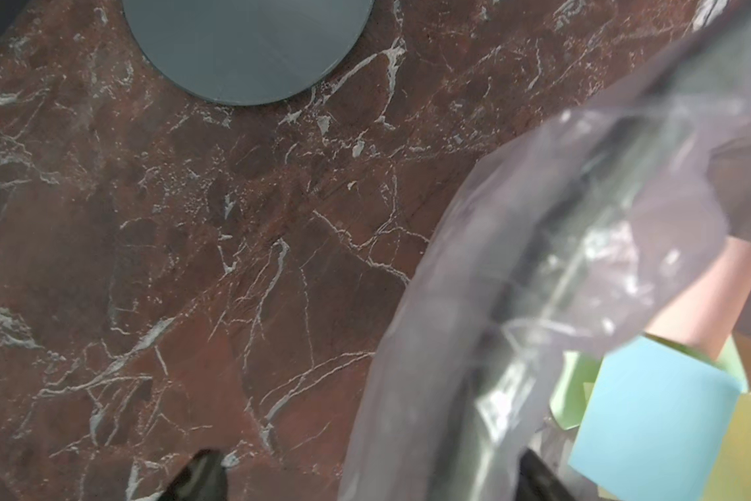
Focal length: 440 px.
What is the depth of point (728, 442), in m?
0.190
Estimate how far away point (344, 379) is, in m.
0.322
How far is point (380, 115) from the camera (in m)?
0.335
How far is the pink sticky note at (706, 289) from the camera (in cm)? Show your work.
Actual size ~ 5.1 cm
Edge pixels: (681, 344), (732, 237)
Size in the image = sqrt((732 - 681)**2 + (344 - 237)**2) = 119 px
Depth = focal length * actual size / size in the image = 440 * 5.1 / 119 = 18.9 cm
